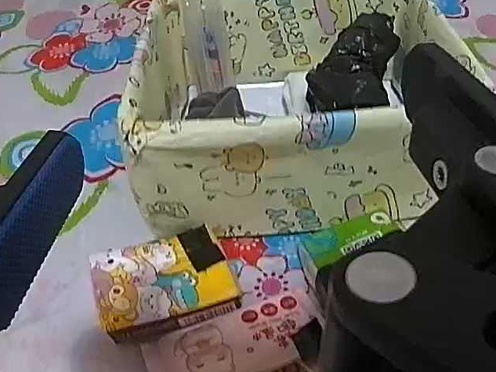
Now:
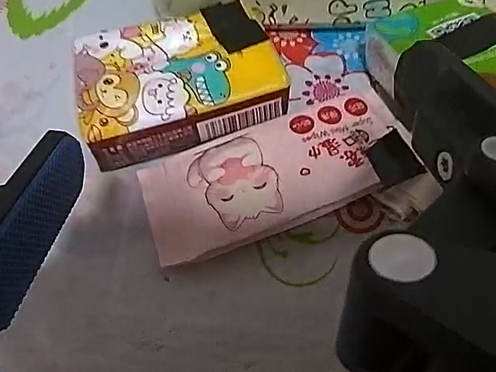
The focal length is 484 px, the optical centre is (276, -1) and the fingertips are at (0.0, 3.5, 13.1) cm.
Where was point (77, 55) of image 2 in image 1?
[92, 269]
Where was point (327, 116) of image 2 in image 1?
[267, 310]
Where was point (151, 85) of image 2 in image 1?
[146, 295]
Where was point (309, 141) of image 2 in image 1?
[253, 329]
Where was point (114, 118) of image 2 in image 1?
[122, 317]
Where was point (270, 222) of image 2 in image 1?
out of view
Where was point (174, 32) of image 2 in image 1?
[159, 252]
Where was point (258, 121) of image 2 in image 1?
[219, 314]
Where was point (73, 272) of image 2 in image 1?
out of view
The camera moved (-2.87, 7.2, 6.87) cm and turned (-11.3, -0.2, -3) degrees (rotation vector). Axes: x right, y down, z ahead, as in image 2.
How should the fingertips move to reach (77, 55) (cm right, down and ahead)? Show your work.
Same point in image 1: (92, 269)
Lens distortion: too large to triangulate
Estimated depth ≈ 16.7 cm
Right of the camera ≈ -7.4 cm
Down from the camera ≈ 2.1 cm
Offset = (right, down, depth) - fingertips = (-7.4, 2.1, 16.7) - (0.0, 3.5, 13.1) = (-7.4, -1.4, 3.6) cm
Between the fingers? no
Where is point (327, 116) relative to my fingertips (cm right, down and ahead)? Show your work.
Same point in image 1: (267, 310)
Lens distortion: too large to triangulate
Estimated depth ≈ 16.6 cm
Right of the camera = (x - centre x) × depth / focal length = (327 - 276) × 16.6 / 484 = 1.7 cm
Down from the camera = (y - centre y) × depth / focal length = (116 - (-1)) × 16.6 / 484 = 4.0 cm
Offset = (right, down, depth) - fingertips = (1.7, 4.0, 16.6) - (0.0, 3.5, 13.1) = (1.7, 0.5, 3.5) cm
Between the fingers? no
